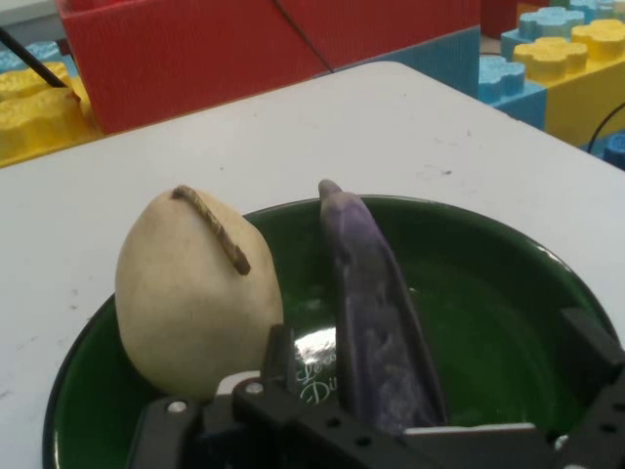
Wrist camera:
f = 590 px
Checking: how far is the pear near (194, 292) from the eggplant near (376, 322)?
Straight line: 7.2 cm.

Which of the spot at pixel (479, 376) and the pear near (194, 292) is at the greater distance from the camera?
My answer is the spot at pixel (479, 376).

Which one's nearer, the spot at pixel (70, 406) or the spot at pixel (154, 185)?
It looks like the spot at pixel (70, 406) is nearer.

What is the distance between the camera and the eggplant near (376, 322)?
23.5 cm from the camera.

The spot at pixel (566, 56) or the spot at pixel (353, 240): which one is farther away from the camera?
the spot at pixel (566, 56)

